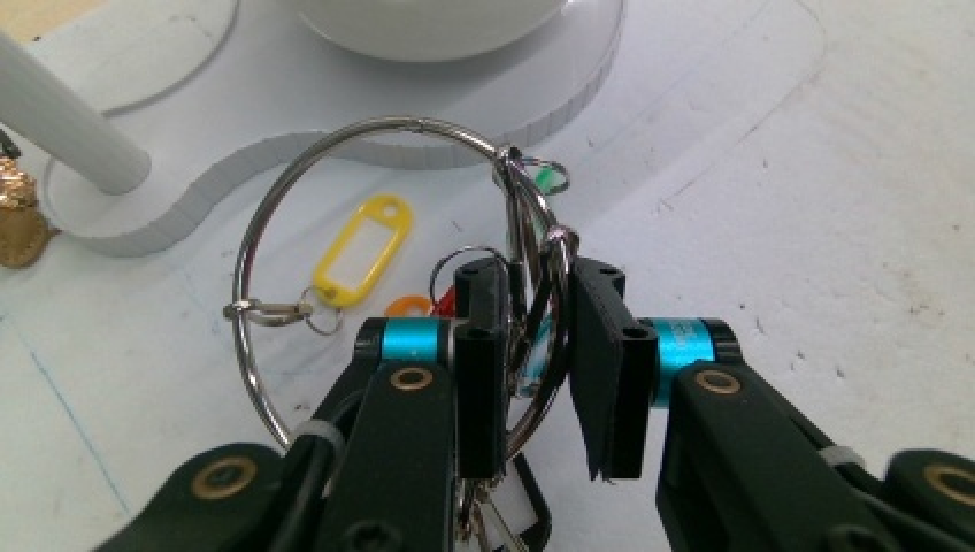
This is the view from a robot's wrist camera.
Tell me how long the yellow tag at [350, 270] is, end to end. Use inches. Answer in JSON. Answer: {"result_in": 1.9}
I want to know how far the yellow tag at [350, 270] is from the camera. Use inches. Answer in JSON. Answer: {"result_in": 7.3}
